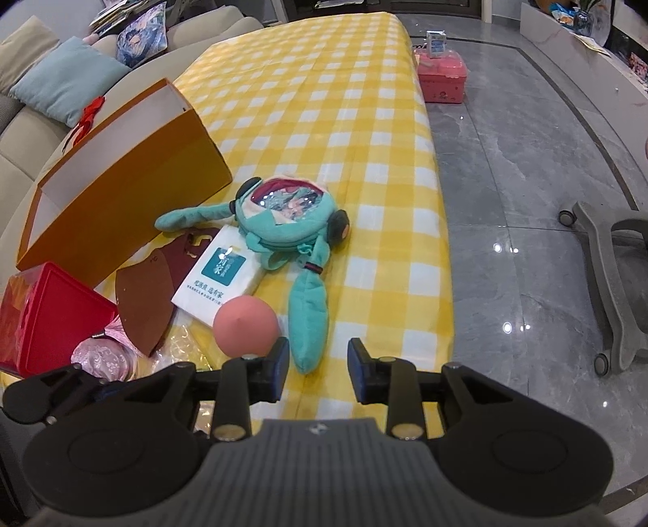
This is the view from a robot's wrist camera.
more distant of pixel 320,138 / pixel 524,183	Pixel 524,183.
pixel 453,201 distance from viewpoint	76.7 cm.
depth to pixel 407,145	32.9 cm.
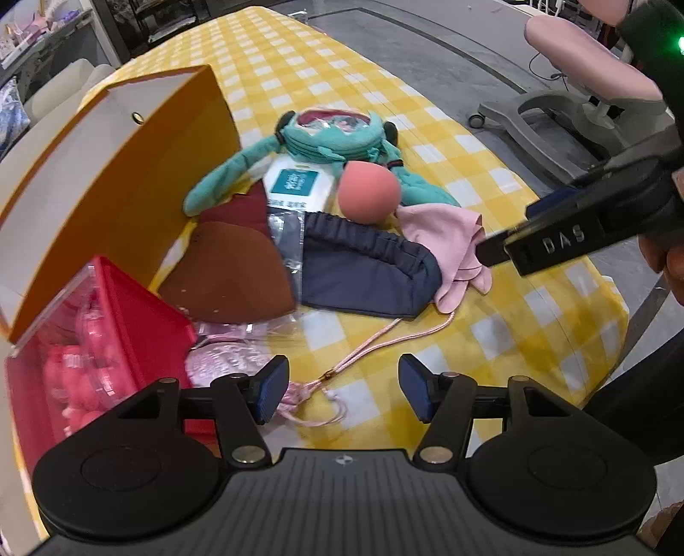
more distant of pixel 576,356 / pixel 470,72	Pixel 470,72.
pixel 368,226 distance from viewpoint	25.0 cm.
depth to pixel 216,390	9.0 cm.
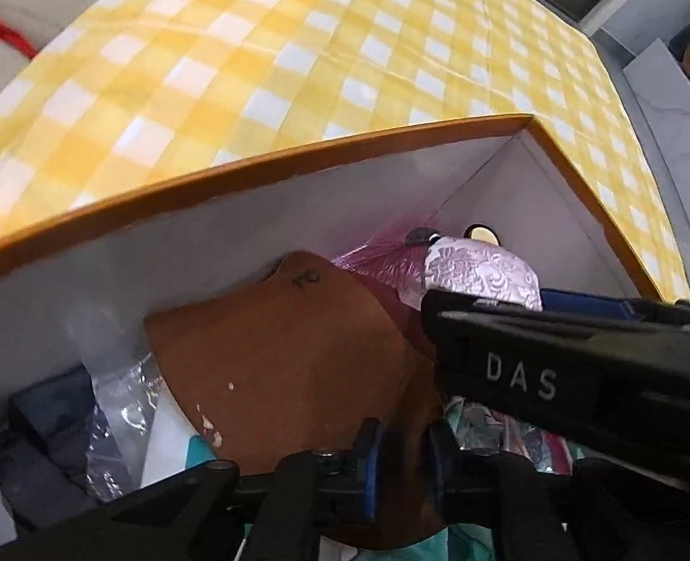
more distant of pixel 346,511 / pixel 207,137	Pixel 207,137.
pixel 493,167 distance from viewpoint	22.6 cm.
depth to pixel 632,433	7.0 cm.
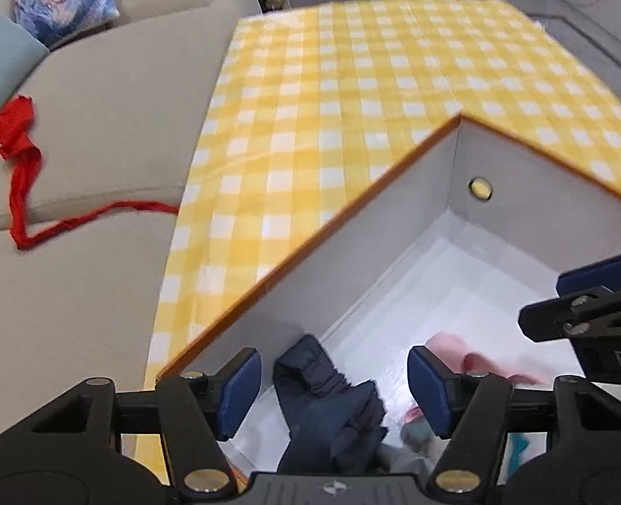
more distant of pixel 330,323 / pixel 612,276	Pixel 330,323.
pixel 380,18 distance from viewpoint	72.2 cm.
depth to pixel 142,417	9.1 cm.
